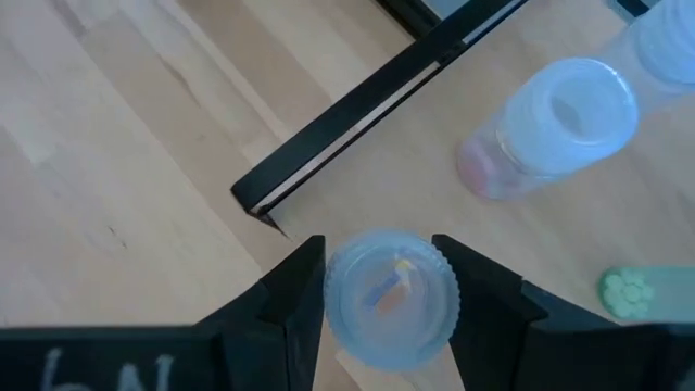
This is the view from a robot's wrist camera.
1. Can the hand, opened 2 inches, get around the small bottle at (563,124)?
Yes
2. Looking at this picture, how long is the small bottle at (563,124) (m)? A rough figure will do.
Approx. 0.07 metres
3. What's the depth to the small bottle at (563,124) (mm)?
Approx. 100 millimetres
